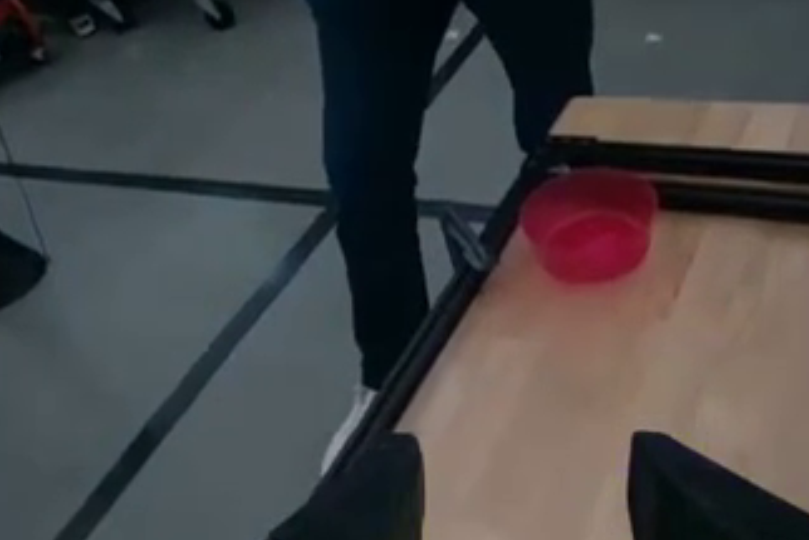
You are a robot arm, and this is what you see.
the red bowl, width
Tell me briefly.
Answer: Around 11.5 centimeters across.
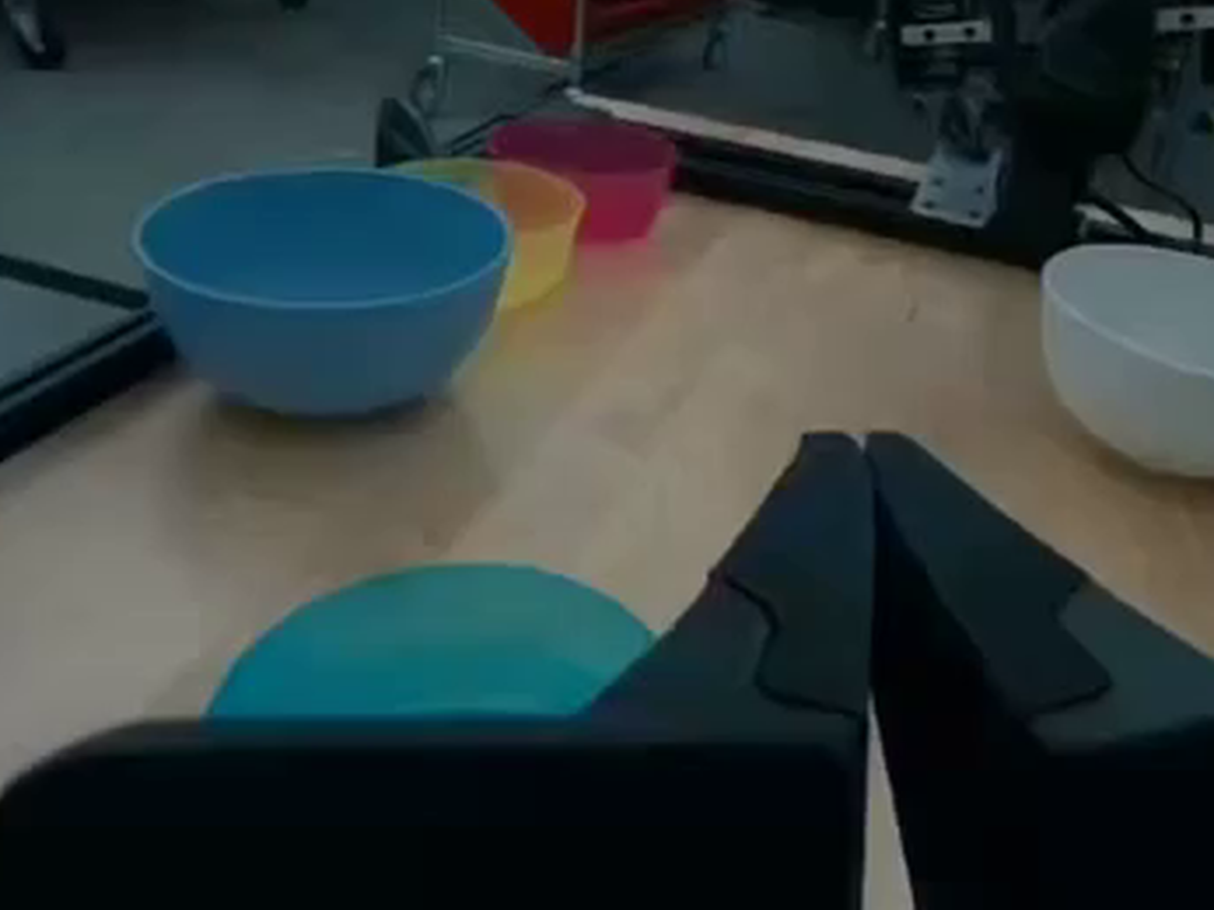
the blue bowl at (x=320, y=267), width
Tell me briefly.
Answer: Around 12.8 centimeters across.
